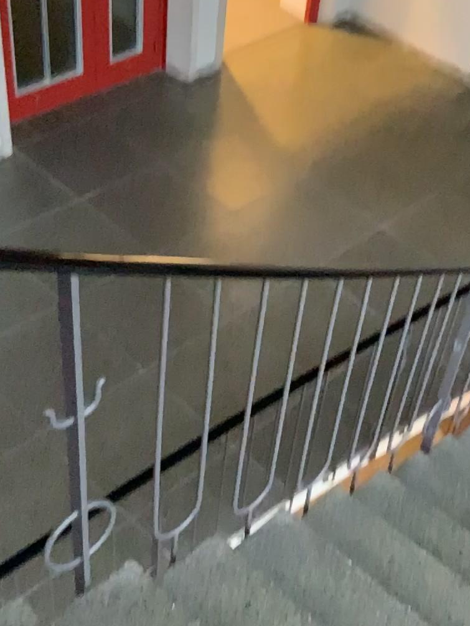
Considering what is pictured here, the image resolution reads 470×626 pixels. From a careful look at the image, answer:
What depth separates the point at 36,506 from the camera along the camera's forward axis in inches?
177

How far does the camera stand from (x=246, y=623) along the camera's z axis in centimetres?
231

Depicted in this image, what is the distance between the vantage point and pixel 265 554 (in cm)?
265

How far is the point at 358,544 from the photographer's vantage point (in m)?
2.88
